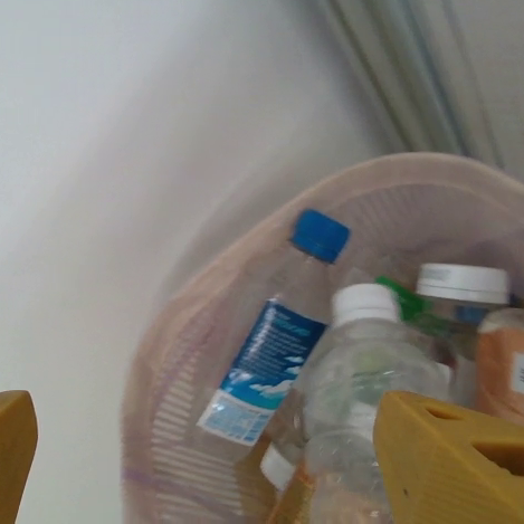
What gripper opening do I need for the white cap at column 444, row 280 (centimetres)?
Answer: Around 1.7 centimetres, I'd say.
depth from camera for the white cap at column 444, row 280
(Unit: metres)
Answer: Depth: 0.216 metres.
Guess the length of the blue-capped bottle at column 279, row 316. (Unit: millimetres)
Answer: It's 162 millimetres long.
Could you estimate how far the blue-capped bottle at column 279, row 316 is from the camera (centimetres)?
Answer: It's about 24.4 centimetres away.
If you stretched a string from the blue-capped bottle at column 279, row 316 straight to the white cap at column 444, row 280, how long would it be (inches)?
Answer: It's about 3.3 inches.
